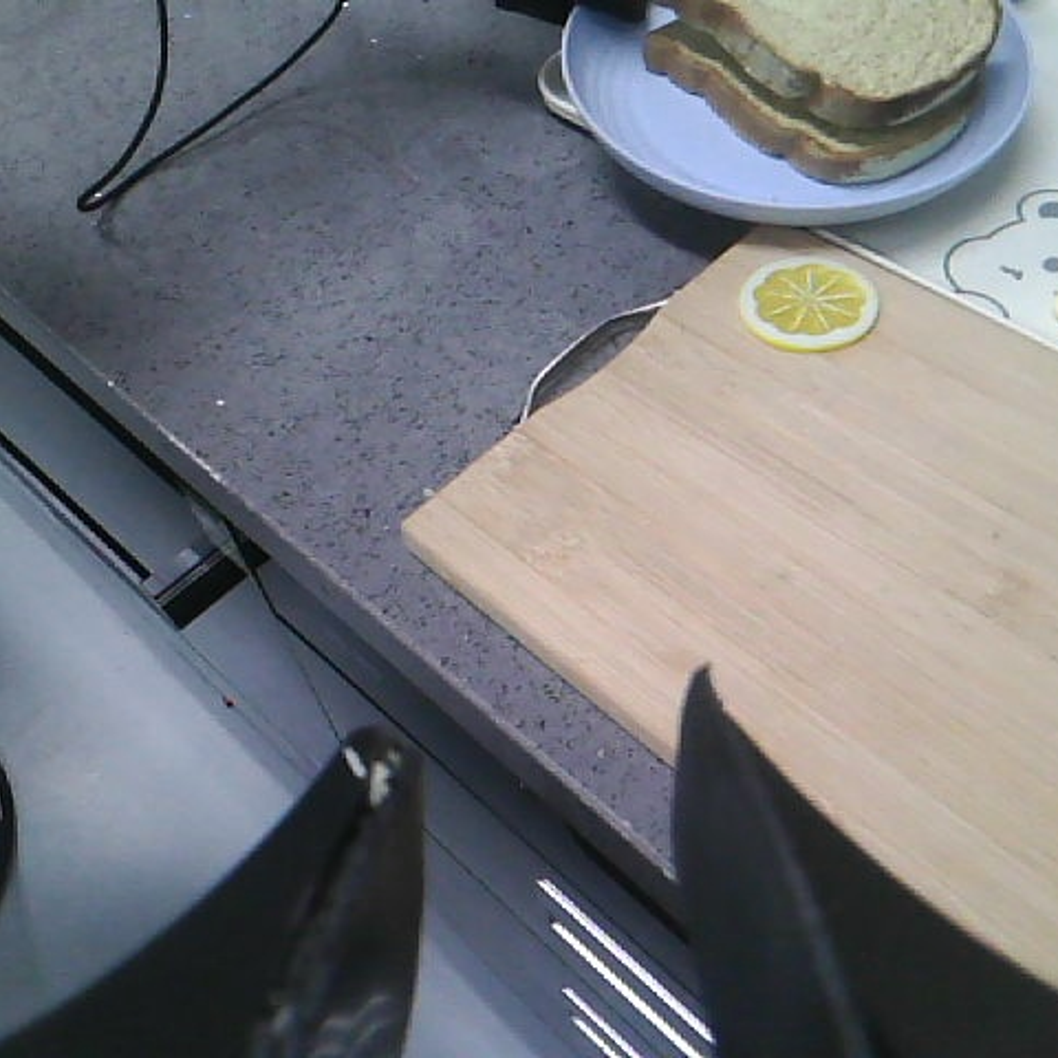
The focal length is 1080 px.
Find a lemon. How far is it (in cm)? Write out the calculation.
Location: (803, 303)
Edge pixels: (739, 304), (878, 304)
Apparent size = 878 - 739 = 139 px
Actual size ≈ 5.8 cm
Depth = focal length · actual size / apparent size = 1080 · 5.8 / 139 = 45.1 cm
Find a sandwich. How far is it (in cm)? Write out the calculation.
Location: (851, 89)
Edge pixels: (691, 91), (977, 91)
Apparent size = 977 - 691 = 286 px
Actual size ≈ 13.4 cm
Depth = focal length · actual size / apparent size = 1080 · 13.4 / 286 = 50.6 cm
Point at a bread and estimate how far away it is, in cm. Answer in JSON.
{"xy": [827, 153], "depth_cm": 50.4}
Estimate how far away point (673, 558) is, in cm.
39.8
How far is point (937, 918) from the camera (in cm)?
7.5
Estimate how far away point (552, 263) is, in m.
0.527
